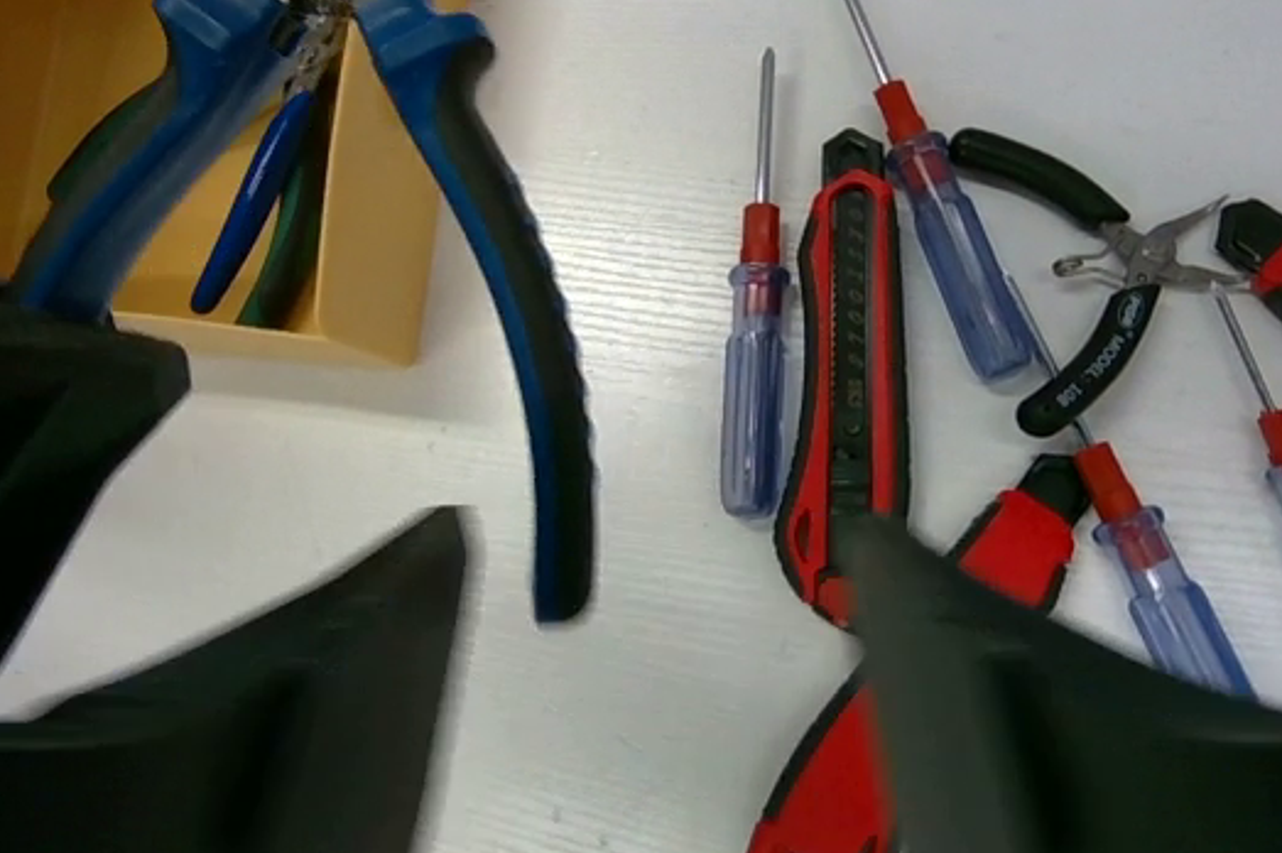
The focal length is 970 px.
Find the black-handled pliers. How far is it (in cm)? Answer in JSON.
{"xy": [1148, 253], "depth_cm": 29.2}
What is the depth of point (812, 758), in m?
0.28
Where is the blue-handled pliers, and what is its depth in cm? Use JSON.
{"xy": [69, 258], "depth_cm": 15.7}
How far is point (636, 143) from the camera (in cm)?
34.9
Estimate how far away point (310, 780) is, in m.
0.09
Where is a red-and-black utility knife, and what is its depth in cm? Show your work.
Location: (854, 442)
Edges: (832, 620), (875, 139)
Size in the image = sqrt((875 - 832)^2 + (620 - 139)^2) = 483 px
Physical size: about 15.4 cm
Distance from the camera = focal length * physical size / size in the image = 970 * 15.4 / 483 = 30.9 cm
